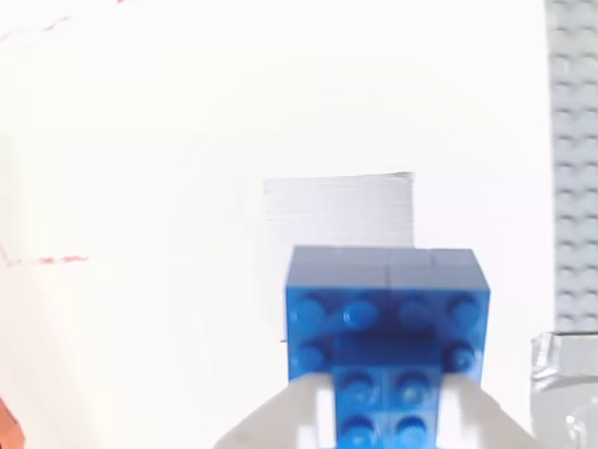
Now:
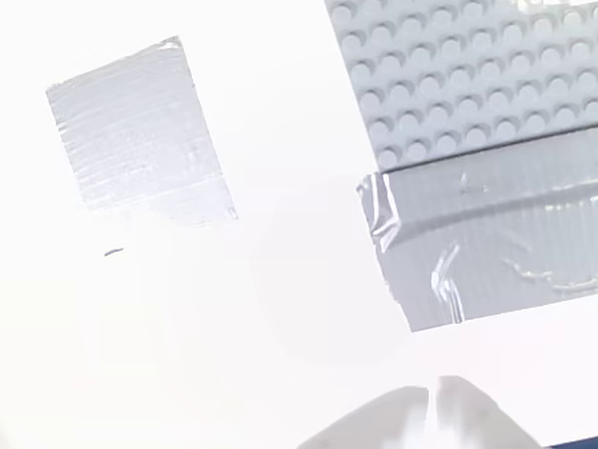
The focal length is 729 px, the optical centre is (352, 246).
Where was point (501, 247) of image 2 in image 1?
out of view
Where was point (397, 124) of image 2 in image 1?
[580, 299]
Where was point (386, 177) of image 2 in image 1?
[559, 339]
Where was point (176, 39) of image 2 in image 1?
[409, 175]
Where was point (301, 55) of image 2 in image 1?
[519, 223]
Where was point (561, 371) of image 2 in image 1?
out of view
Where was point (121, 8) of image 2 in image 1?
[360, 131]
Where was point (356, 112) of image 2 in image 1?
[550, 281]
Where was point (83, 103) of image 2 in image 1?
[297, 204]
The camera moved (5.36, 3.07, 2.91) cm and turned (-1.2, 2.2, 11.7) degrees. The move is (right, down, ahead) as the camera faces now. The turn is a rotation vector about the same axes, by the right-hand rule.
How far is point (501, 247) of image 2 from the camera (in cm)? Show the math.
Match in image 1: out of view, so can't triangulate
Depth ~ 20.4 cm
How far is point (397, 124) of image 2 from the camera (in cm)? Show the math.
Match in image 1: (580, 299)
Lens distortion: too large to triangulate
Depth ~ 19.3 cm
